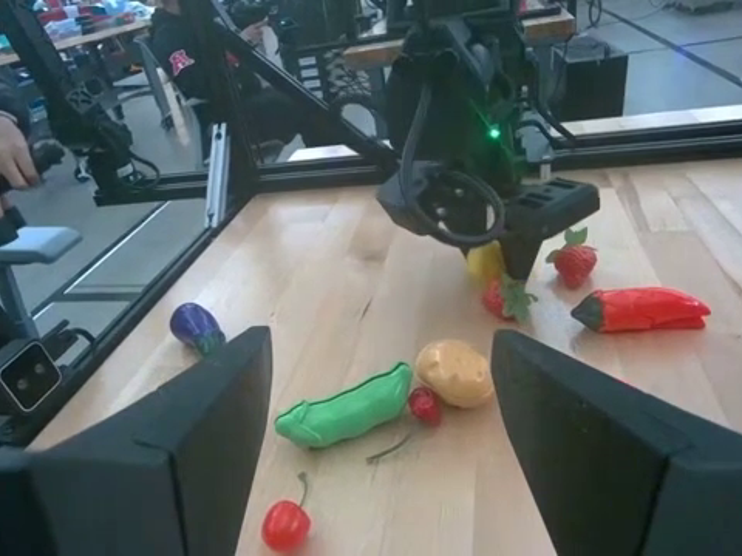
What is the two-direction offset between the gripper axis and the pea pod at 325,422? 1.9 cm to the left; 14.1 cm down
Lateral offset direction of the red pepper at 629,309 relative to the TCP: left or right? right
Along the tool's pointing axis, how far past the tip is the red pepper at 629,309? about 22.5 cm
Along the direction of approach, how far does the pea pod at 325,422 lie ahead of the tips? about 16.4 cm
To get the tool pointing straight at the tan potato at 452,365, which way do I go and by how much? 6.2 cm to the right; 11.2 cm down
